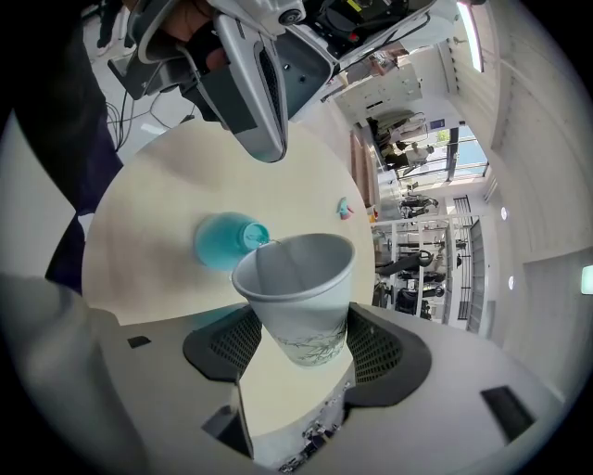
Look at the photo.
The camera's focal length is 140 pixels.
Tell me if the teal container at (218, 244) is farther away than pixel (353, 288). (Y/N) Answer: N
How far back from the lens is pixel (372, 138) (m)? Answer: 3.190 meters
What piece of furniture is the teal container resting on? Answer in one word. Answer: table
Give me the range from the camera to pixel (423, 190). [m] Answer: 5.036 meters
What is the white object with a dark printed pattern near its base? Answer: a cup
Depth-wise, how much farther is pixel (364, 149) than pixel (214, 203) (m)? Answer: 2.632 meters
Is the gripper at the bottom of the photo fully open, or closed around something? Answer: closed around something
